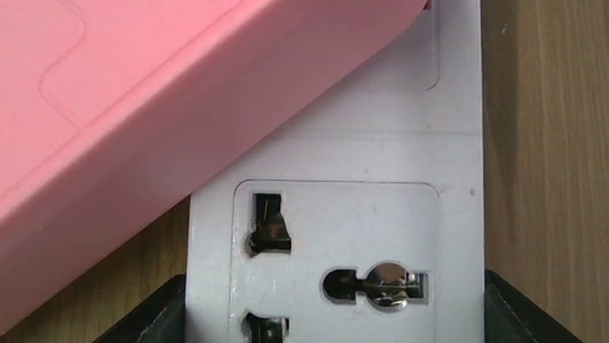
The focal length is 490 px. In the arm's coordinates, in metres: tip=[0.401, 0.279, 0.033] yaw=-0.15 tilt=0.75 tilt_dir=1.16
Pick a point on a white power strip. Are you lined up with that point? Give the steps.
White power strip: pixel (371, 176)
Going straight down, the gripper lands at: (333, 301)
Offset right in the picture ≈ 0.003 m
Offset up in the picture ≈ 0.022 m
Picture right, in the arm's axes = (cos(yaw), sin(yaw)) = (cos(-0.15), sin(-0.15)) = (0.989, -0.149)
Picture up, in the arm's axes = (-sin(yaw), cos(yaw)) = (0.149, 0.989)
Move = offset right * picture right + offset up * picture up = 0.003 * (0.989, -0.149) + 0.022 * (0.149, 0.989) = (0.006, 0.021) m
New position = tip + move = (0.401, 0.279) + (0.006, 0.021) = (0.407, 0.300) m
Distance to move = sqrt(0.006^2 + 0.021^2) = 0.022 m
Lined up (within 0.02 m)? 0.022 >= 0.02, so no
